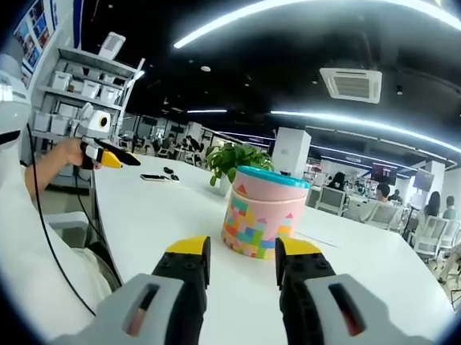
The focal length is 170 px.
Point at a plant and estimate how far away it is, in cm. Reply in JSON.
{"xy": [224, 160], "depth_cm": 82.1}
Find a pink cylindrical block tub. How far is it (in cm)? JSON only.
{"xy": [267, 202], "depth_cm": 35.0}
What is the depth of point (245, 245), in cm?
36.0
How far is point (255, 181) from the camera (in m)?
0.364
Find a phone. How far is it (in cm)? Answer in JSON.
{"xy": [154, 178], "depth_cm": 82.3}
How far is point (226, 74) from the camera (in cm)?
330.7
